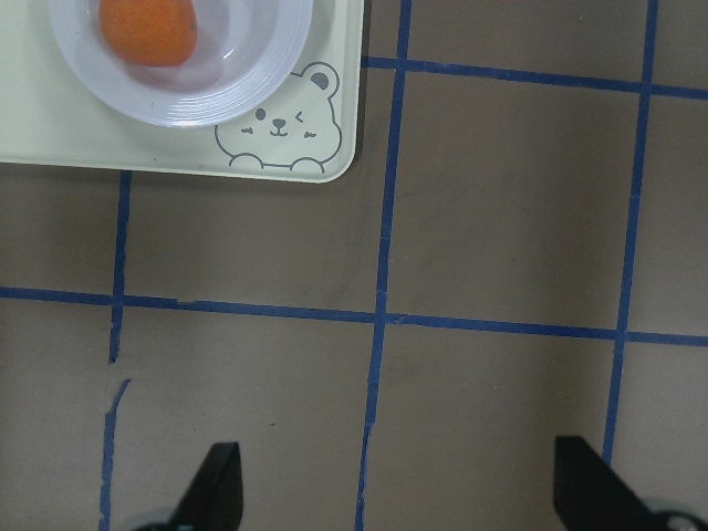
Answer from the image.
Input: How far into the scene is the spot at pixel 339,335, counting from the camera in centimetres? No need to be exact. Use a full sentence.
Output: Relative to the camera, the spot at pixel 339,335 sits at a depth of 49 centimetres.
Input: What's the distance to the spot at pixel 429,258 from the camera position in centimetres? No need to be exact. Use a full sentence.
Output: In this image, the depth of the spot at pixel 429,258 is roughly 49 centimetres.
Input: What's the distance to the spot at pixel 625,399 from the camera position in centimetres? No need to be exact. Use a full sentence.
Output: Measured from the camera, the spot at pixel 625,399 is 51 centimetres away.
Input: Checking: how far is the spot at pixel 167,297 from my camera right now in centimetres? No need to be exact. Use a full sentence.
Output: The camera is separated from the spot at pixel 167,297 by 47 centimetres.
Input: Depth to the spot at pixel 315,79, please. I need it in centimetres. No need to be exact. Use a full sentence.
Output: In camera coordinates, the spot at pixel 315,79 has a depth of 47 centimetres.
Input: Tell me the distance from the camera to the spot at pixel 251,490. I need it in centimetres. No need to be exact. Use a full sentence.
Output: The depth at the spot at pixel 251,490 is 49 centimetres.
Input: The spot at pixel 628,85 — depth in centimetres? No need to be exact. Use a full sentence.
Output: The image puts the spot at pixel 628,85 at a depth of 49 centimetres.
